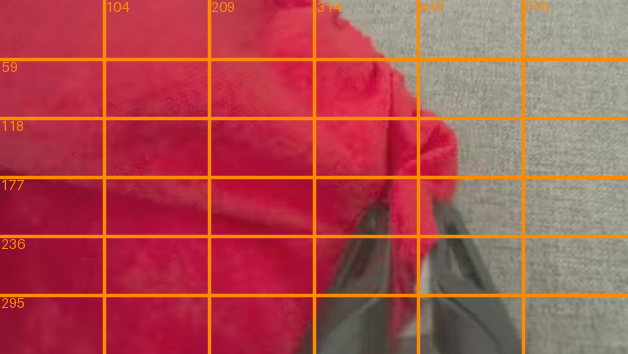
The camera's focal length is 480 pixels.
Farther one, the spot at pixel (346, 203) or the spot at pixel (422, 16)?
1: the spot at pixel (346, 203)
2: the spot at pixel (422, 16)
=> 2
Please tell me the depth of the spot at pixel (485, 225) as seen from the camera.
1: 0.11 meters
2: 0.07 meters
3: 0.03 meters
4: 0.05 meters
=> 1
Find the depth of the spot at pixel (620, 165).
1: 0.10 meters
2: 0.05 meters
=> 1
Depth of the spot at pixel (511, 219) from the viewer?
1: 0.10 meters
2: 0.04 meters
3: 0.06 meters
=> 1
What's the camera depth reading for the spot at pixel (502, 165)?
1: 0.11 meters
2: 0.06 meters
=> 1
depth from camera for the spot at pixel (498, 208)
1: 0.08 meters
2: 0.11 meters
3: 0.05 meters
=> 2
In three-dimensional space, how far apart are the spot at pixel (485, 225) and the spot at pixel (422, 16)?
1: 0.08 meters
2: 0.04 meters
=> 1
